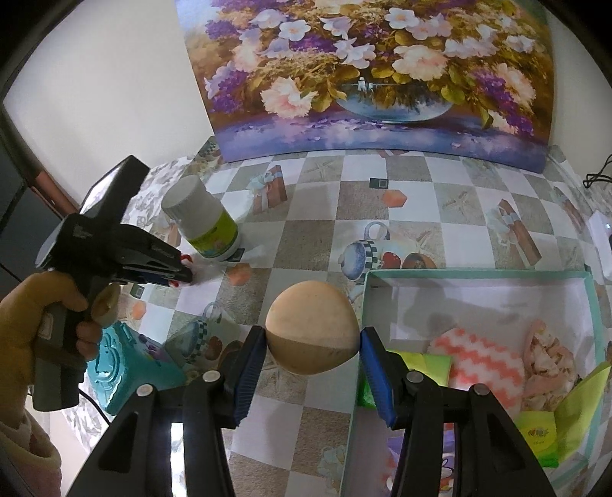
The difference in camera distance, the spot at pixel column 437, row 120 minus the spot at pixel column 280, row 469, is 0.10 metres.
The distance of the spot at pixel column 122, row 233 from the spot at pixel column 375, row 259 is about 0.23 metres.
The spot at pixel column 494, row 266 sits 0.20 metres from the camera.
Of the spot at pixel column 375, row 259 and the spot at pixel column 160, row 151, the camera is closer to the spot at pixel column 375, row 259.
